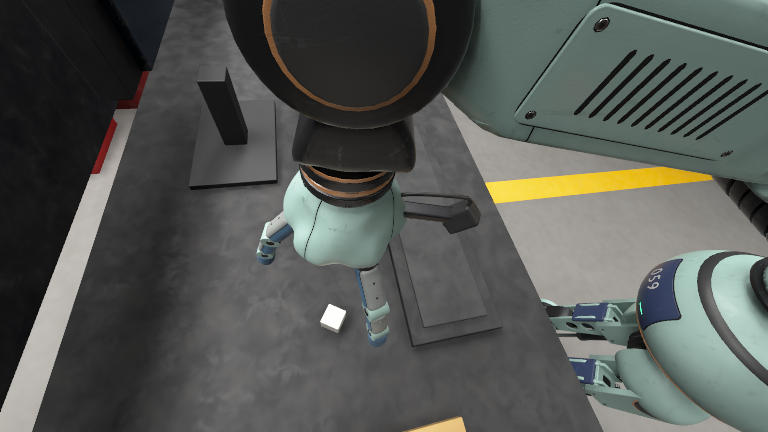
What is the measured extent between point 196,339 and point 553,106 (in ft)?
1.934

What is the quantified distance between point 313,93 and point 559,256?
73.04 inches

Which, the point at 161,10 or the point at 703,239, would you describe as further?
the point at 703,239

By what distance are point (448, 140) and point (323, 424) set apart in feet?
2.343

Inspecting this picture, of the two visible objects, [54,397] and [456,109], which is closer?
[54,397]

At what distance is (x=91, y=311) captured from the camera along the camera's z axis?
49.1 centimetres

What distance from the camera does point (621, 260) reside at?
5.499 ft

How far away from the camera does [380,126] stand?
0.374ft

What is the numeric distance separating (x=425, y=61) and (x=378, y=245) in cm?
13.2

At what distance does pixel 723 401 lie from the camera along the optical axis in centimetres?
46.9

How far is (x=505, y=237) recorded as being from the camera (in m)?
0.682

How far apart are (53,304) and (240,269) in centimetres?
126.0

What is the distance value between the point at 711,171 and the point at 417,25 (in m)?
0.175

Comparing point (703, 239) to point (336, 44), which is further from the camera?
point (703, 239)

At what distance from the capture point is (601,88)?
107mm

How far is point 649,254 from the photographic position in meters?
1.726

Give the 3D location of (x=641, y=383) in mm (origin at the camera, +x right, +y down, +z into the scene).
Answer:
(555, 361, 630)

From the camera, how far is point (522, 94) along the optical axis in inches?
4.34

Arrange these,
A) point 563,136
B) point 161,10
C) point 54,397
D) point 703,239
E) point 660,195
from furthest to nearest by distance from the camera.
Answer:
1. point 660,195
2. point 703,239
3. point 54,397
4. point 161,10
5. point 563,136

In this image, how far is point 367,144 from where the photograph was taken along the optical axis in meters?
0.130

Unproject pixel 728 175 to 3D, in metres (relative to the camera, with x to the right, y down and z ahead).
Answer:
(0.180, -0.021, 0.152)

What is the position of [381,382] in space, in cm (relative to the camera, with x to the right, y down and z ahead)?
(-0.4, 28.0, 49.2)

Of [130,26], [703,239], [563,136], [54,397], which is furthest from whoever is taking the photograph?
[703,239]
